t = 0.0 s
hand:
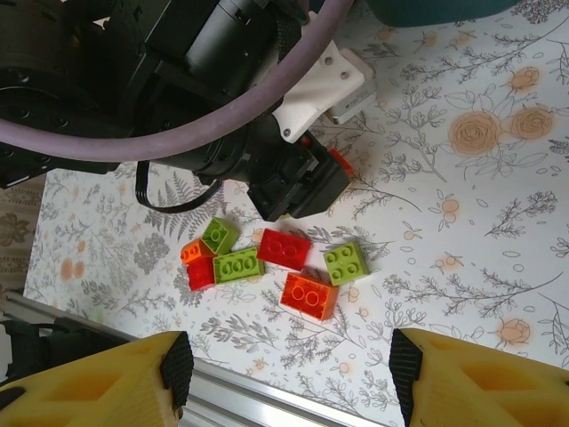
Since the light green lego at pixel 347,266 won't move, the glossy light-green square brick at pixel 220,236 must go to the right in the image to meet it.
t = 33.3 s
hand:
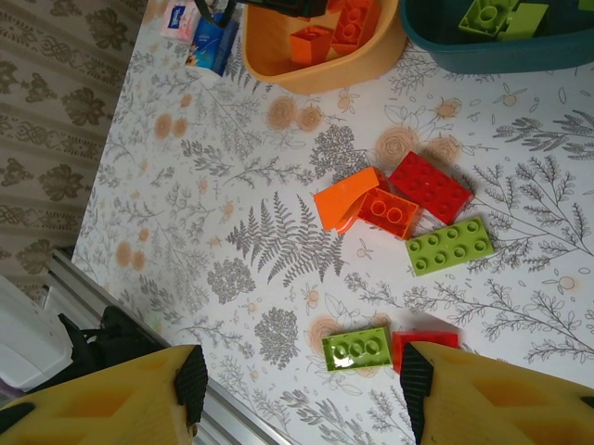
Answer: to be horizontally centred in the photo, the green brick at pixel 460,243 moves left.
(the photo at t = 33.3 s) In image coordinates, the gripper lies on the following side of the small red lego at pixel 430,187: left.
